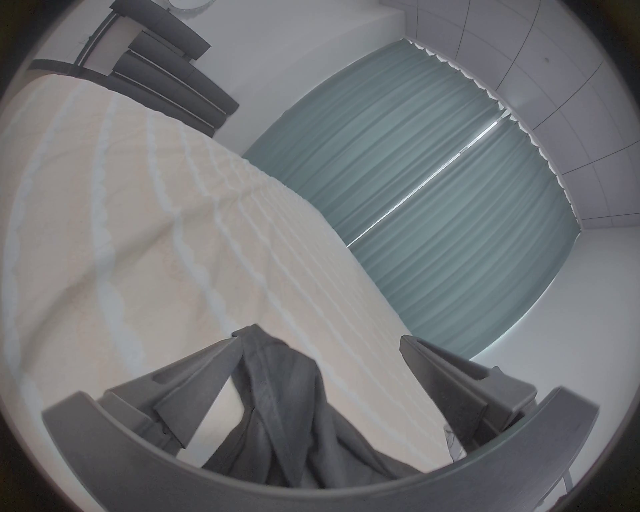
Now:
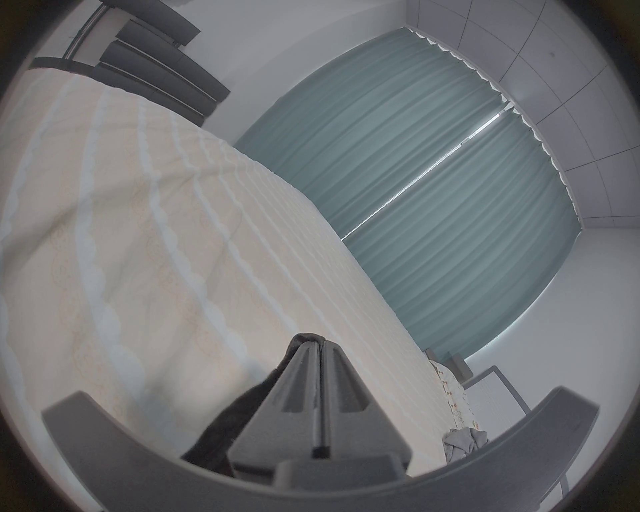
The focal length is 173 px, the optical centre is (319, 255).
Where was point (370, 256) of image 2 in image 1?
[374, 262]
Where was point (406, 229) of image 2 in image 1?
[408, 235]
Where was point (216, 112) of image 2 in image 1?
[226, 124]
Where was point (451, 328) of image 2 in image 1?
[454, 330]
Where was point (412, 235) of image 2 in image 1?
[415, 241]
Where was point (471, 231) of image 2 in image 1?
[470, 236]
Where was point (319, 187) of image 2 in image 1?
[325, 197]
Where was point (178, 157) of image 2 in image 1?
[221, 182]
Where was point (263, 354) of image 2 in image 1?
[305, 330]
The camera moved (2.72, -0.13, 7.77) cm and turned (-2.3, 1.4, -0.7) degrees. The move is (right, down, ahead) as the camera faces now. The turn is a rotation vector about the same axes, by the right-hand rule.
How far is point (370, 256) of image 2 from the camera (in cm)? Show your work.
In image 1: (374, 262)
Lens distortion: small
With the camera's turn undone = (374, 262) rotated by (2.3, -1.4, 0.7) degrees = (369, 256)
Disparity in x = 369 − 370 = -1 px, too small to triangulate
Depth ≈ 141.2 cm
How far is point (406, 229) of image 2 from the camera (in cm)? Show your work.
In image 1: (408, 235)
Lens distortion: too large to triangulate
Depth ≈ 131.1 cm
